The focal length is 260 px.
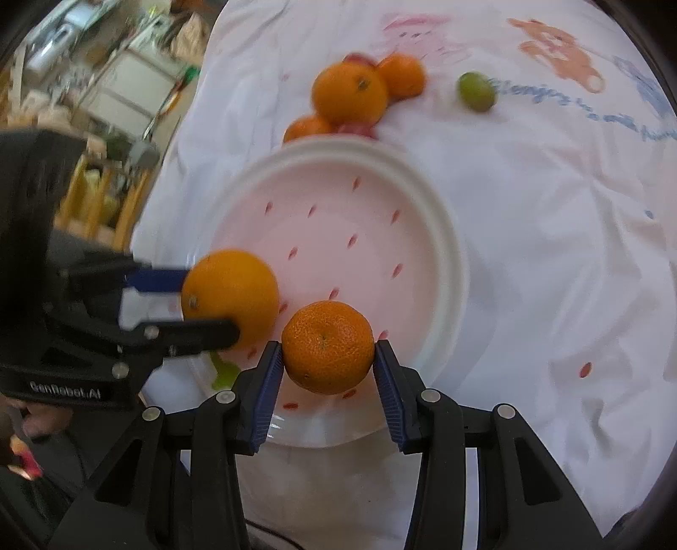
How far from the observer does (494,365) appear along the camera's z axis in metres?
0.111

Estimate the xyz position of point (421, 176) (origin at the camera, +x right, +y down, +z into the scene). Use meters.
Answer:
(0.053, -0.060, 0.133)

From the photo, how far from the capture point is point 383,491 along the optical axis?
0.111 metres

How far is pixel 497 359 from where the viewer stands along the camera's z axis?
0.111 metres

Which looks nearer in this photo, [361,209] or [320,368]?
[320,368]

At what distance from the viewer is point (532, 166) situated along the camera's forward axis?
11.8cm

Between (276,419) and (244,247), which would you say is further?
(244,247)

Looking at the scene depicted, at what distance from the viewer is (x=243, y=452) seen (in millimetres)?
62

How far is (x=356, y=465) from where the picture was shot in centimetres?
12.4

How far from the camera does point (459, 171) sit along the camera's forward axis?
0.142 m

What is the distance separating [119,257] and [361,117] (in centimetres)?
20.3

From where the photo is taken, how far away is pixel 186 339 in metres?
0.105

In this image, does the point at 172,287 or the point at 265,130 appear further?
the point at 265,130

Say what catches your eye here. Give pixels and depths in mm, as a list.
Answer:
- small dimple (324, 337): 106 mm

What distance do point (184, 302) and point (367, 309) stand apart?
0.109 meters

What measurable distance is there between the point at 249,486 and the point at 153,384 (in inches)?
5.10

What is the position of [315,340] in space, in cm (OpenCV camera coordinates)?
(-0.6, 2.4, 10.6)

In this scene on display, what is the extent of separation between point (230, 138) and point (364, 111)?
0.146 metres
